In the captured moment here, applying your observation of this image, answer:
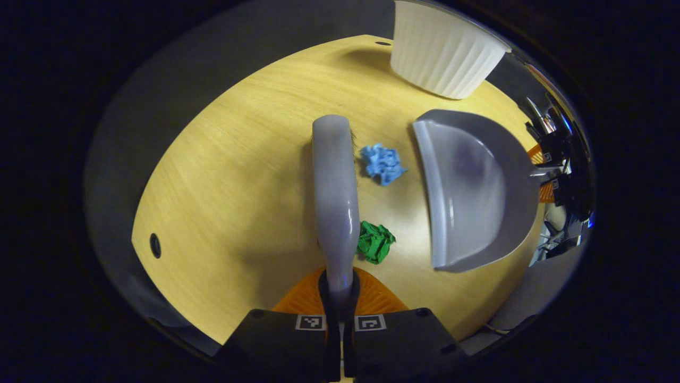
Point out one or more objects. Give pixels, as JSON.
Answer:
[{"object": "wooden desktop", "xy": [223, 175]}, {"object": "crumpled blue paper ball", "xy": [382, 163]}, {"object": "crumpled green paper ball", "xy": [375, 242]}, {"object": "white ribbed garbage bin", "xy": [443, 58]}, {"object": "small broom", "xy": [333, 186]}, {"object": "grey dustpan", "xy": [473, 191]}]

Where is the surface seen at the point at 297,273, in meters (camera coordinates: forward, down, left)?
(0.165, 0.098, 0.047)

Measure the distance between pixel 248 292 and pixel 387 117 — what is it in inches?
12.85

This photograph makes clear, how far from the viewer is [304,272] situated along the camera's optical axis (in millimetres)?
166

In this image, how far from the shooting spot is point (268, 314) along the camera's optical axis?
0.207ft

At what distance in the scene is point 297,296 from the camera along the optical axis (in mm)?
89

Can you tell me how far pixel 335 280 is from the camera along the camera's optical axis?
0.10 m

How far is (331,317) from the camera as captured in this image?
0.233 feet

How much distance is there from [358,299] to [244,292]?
164mm

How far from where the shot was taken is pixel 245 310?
15.0cm

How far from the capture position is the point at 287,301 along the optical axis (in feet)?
0.27

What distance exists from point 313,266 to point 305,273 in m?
0.01

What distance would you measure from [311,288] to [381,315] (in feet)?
0.17

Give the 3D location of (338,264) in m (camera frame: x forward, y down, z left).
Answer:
(0.100, 0.050, 0.001)

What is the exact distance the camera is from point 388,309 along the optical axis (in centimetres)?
7.6
